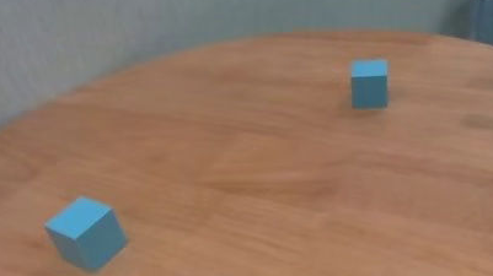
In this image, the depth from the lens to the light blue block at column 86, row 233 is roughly twenty-eight centimetres.
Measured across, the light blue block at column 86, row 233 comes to four centimetres.
